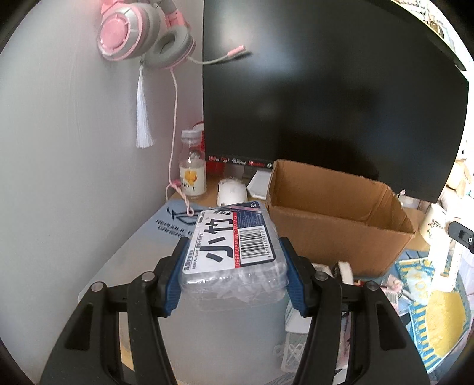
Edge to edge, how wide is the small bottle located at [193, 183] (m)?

0.053 m

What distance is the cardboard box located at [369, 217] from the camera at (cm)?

30.7 cm

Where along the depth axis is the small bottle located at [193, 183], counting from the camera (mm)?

361 mm

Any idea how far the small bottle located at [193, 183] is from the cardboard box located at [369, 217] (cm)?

37.7 cm

